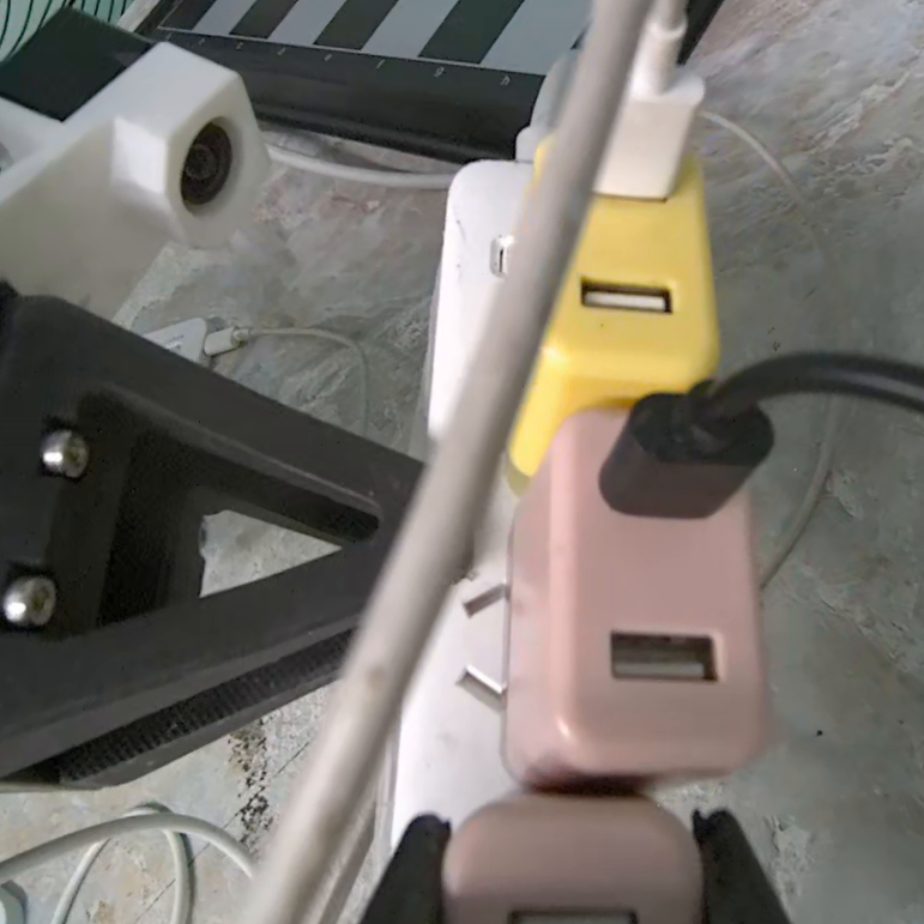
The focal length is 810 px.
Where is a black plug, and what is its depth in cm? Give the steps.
Position in the image: (686, 453)
Edges: (624, 426), (740, 487)
Apparent span = sqrt((740 - 624)**2 + (487 - 426)**2) = 131 px
Physical span ~ 1.4 cm
Depth = focal length * physical span / apparent span = 810 * 1.4 / 131 = 8.7 cm
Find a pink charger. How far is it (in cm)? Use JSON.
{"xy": [638, 688], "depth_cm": 8.3}
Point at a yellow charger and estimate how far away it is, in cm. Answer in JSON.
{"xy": [638, 328], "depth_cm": 9.1}
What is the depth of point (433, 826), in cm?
8.9
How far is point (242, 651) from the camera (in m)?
0.122
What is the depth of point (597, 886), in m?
0.076
